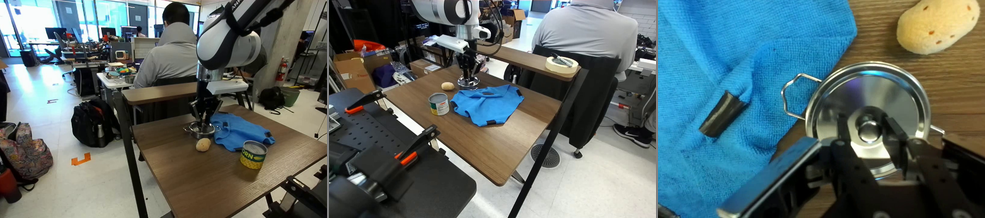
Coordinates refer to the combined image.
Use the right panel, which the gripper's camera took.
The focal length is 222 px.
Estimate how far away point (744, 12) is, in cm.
17.7
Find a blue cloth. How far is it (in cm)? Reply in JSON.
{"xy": [713, 45], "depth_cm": 18.1}
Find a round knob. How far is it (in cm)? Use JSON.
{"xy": [869, 132], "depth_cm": 17.0}
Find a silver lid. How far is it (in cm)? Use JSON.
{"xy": [895, 99], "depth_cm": 17.3}
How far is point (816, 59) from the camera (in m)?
0.18
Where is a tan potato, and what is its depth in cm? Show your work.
Position in the image: (938, 27)
Edge pixels: (896, 27), (973, 27)
Size in pixels = 973 - 896 = 77 px
Real size ≈ 5.4 cm
Distance = focal length × real size / size in pixels = 222 × 5.4 / 77 = 15.6 cm
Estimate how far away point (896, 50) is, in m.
0.19
